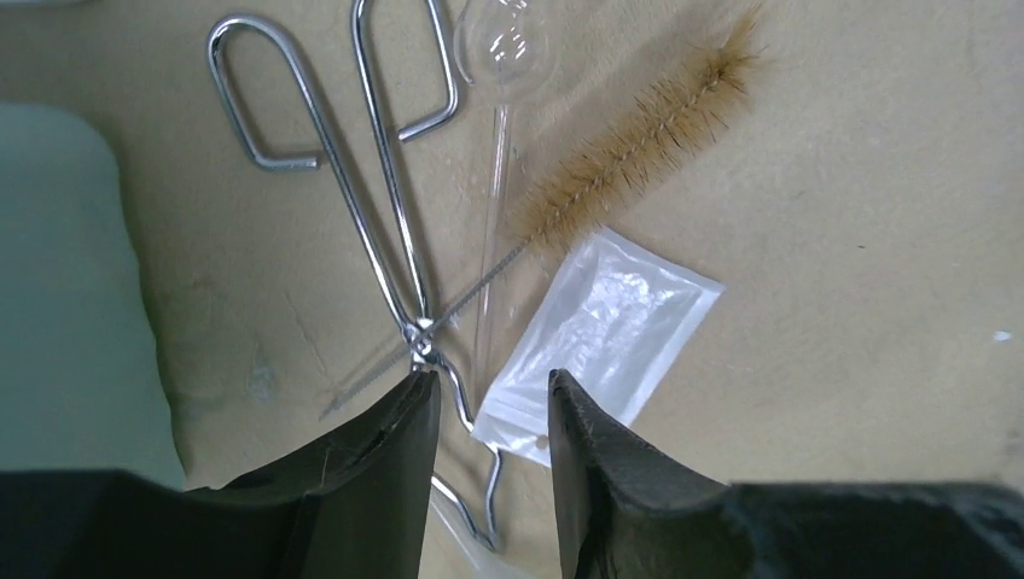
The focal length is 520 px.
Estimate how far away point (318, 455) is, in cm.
8.4
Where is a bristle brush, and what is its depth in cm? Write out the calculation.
Location: (623, 162)
Endpoints: (525, 192), (570, 248)
Size in pixels = sqrt((570 - 525)^2 + (248 - 192)^2) = 72 px
True size ≈ 2.6 cm
Distance = focal length * true size / size in pixels = 520 * 2.6 / 72 = 18.8 cm
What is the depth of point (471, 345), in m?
0.204
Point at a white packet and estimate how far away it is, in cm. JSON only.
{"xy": [623, 308], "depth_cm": 19.1}
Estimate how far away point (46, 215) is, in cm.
14.1
